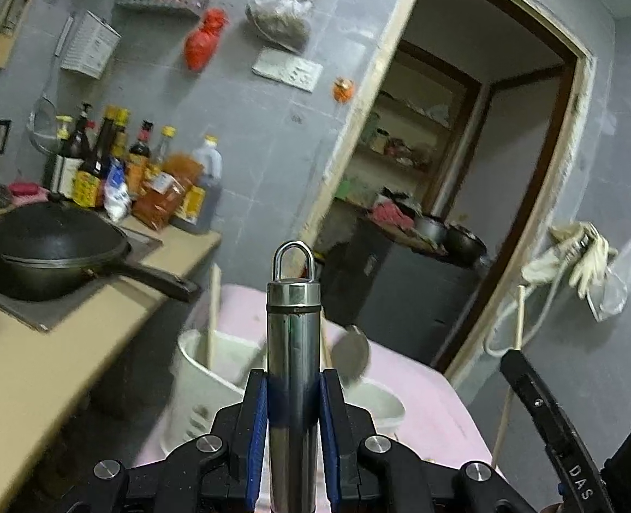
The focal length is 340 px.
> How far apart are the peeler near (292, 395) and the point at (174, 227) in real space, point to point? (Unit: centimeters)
~80.2 centimeters
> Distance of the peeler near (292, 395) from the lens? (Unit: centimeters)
~10.4 centimeters
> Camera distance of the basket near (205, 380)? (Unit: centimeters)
~20.5 centimeters
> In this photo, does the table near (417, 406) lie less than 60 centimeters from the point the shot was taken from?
Yes
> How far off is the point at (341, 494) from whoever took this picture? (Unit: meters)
~0.063 meters
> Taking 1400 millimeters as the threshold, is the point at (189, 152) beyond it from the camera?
No
